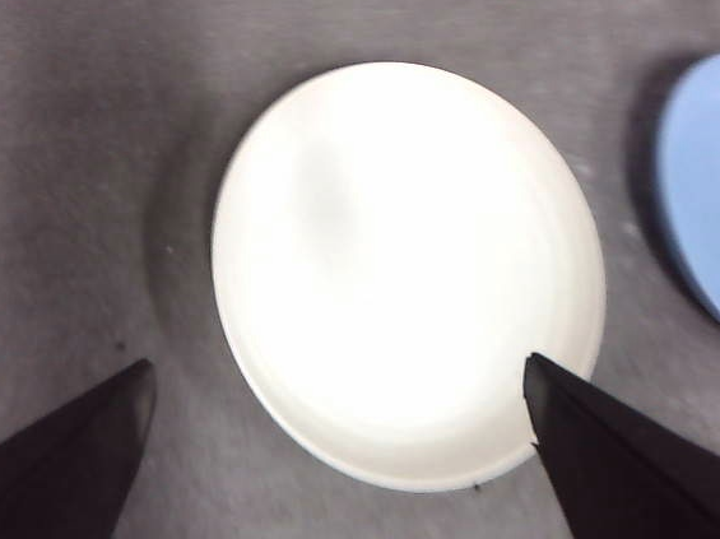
In which lateral direction, left or right, does the white plate at column 407, row 242 sit relative to the gripper?
right
What's the distance from my viewpoint to the white plate at column 407, row 242? Measure in mm. A rough figure will do.
305 millimeters
Work out how far the gripper fingertips are from the blue plate at column 698, row 138. Measure in mm. A rough figure will do.
351 millimeters
